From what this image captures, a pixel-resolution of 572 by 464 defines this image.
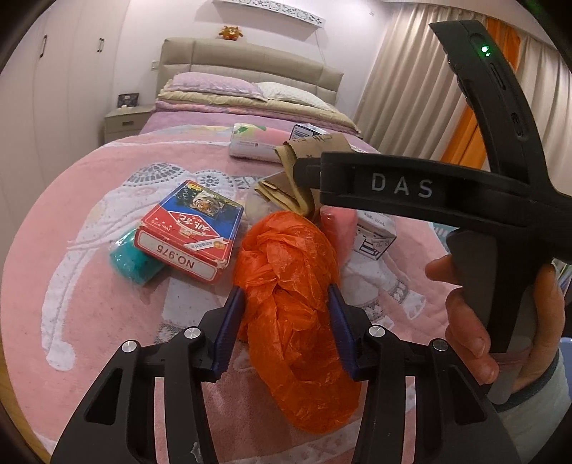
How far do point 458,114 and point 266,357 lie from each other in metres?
2.25

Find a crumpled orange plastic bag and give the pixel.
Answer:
(293,286)

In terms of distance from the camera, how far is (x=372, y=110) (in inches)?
86.84

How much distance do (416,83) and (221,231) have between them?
252.7cm

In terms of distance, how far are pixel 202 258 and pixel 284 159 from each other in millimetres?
81

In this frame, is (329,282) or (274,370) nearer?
(274,370)

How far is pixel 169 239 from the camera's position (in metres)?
0.11

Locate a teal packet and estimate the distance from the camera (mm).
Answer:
(129, 261), 117 mm

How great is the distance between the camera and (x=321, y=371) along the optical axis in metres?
0.09

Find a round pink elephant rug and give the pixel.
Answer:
(89, 250)

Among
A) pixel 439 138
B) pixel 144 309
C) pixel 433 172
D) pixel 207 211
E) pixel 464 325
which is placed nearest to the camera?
pixel 433 172

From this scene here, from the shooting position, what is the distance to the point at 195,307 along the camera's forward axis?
13.4 cm

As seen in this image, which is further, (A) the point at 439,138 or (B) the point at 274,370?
(A) the point at 439,138

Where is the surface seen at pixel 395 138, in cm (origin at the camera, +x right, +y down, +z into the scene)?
(116.7, -106.0, 200.6)

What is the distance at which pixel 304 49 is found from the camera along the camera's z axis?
1740 millimetres

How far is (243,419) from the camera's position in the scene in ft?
0.29

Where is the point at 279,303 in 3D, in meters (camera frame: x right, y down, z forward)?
(-0.004, 0.033, 0.105)

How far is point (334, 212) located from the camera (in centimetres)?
15.5

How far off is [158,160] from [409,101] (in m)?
2.44

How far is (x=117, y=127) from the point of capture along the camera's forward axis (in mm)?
1317
